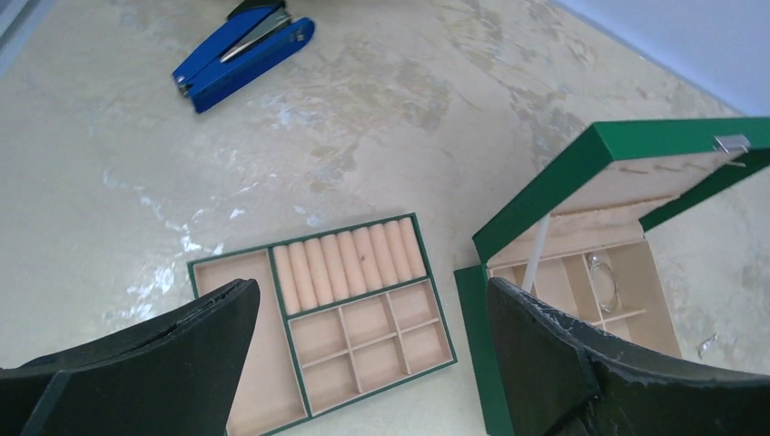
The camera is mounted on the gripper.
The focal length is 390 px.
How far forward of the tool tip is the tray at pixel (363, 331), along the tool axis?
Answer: 96 millimetres.
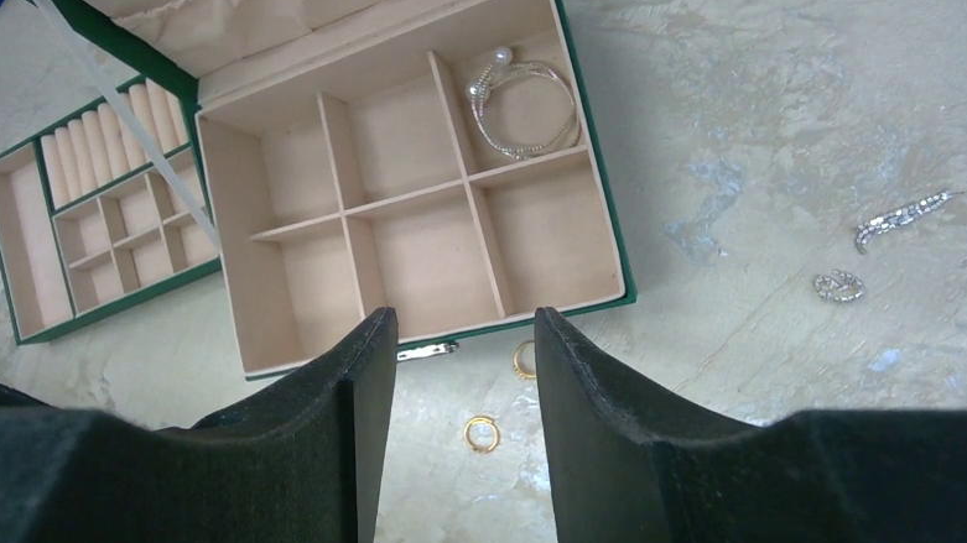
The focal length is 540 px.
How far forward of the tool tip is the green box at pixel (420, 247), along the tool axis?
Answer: 139 millimetres.
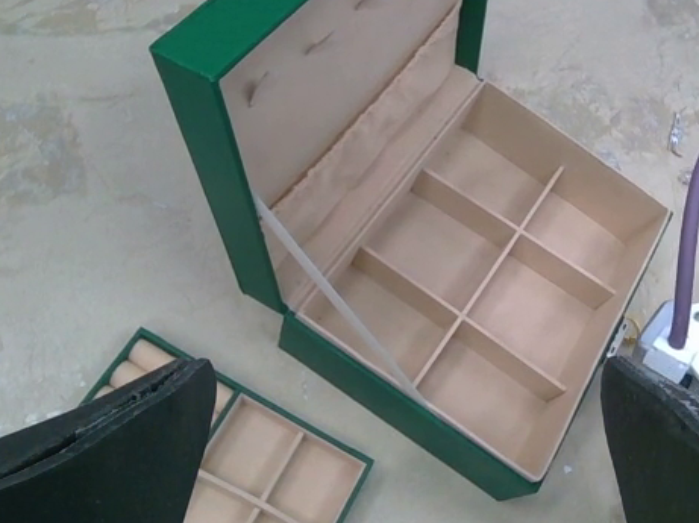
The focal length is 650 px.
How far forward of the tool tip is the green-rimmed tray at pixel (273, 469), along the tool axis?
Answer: 86 millimetres.
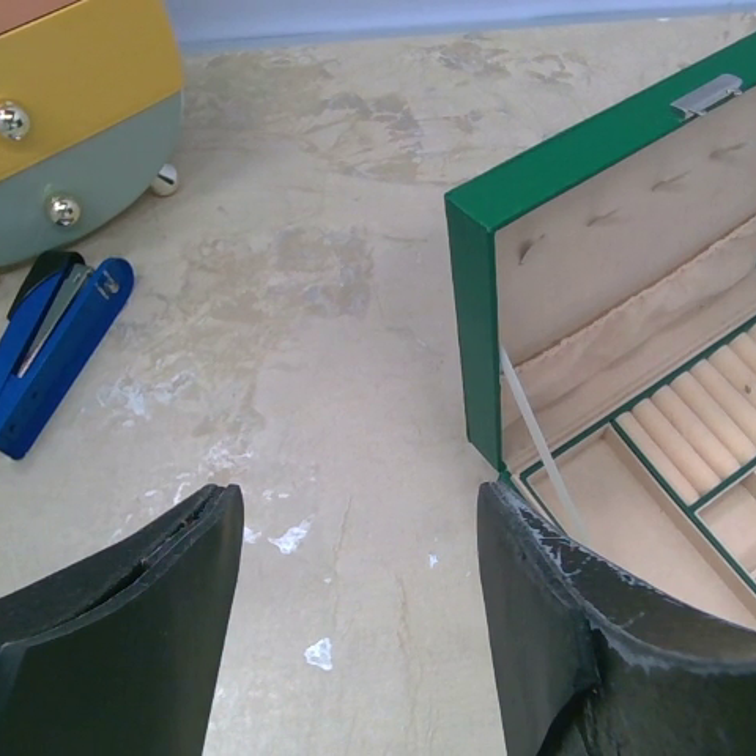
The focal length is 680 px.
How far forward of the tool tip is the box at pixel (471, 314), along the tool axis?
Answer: 139 millimetres.
